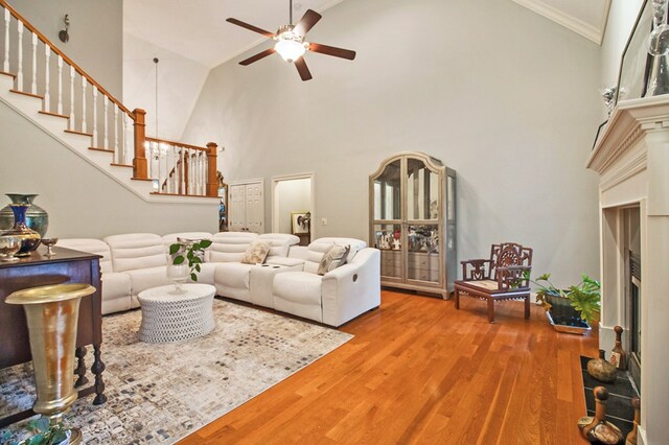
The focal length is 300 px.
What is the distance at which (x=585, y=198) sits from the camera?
368 cm

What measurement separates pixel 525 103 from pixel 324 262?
3.35 metres

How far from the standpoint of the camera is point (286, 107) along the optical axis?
662cm

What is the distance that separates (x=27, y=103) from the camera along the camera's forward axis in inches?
144

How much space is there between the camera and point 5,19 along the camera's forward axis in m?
3.55

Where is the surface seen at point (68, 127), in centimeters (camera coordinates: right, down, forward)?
(-355, -126, 405)

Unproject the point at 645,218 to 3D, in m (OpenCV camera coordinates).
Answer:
(1.28, -0.02, 1.25)

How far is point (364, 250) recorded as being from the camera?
3.75 metres

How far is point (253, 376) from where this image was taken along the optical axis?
86.6 inches

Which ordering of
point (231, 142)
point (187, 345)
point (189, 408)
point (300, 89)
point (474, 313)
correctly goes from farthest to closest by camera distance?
point (231, 142) → point (300, 89) → point (474, 313) → point (187, 345) → point (189, 408)

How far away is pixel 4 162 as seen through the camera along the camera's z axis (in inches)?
139

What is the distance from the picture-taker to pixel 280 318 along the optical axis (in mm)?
3439

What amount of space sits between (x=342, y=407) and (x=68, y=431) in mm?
1334

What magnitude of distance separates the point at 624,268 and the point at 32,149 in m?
6.16

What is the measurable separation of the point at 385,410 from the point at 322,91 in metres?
5.63

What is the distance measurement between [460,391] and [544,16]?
4518 millimetres

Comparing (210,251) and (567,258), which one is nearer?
(567,258)

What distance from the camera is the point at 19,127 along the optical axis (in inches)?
142

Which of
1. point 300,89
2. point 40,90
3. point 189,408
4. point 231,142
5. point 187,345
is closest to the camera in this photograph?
point 189,408

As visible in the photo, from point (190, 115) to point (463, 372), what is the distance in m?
9.48

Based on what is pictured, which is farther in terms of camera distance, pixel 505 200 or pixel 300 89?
pixel 300 89

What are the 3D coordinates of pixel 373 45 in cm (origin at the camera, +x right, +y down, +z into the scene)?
(68, -309, 530)

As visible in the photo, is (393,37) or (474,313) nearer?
(474,313)
